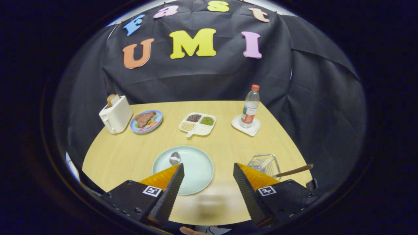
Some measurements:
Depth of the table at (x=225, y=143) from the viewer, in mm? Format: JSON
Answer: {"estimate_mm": 421}
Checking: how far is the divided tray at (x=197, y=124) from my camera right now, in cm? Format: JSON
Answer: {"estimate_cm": 50.1}
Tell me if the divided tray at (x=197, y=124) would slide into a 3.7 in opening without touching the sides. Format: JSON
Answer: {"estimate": false}
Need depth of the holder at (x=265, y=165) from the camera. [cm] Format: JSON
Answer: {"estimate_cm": 29.5}
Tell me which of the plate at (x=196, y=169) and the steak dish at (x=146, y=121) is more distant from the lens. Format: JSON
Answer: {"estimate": "steak dish"}
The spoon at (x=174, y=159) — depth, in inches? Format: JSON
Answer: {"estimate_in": 13.2}
